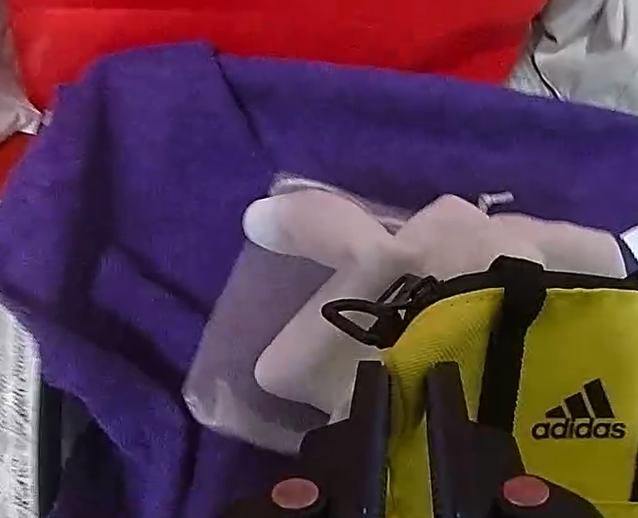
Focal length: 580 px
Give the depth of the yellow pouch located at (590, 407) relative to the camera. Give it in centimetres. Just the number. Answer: 13.6
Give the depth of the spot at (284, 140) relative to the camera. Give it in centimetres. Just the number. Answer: 22.7
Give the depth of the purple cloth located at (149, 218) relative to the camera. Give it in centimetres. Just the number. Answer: 20.2
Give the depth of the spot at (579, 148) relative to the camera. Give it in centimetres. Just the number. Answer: 26.0
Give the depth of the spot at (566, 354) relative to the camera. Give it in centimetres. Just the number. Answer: 13.4
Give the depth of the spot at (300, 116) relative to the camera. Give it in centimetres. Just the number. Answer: 22.6
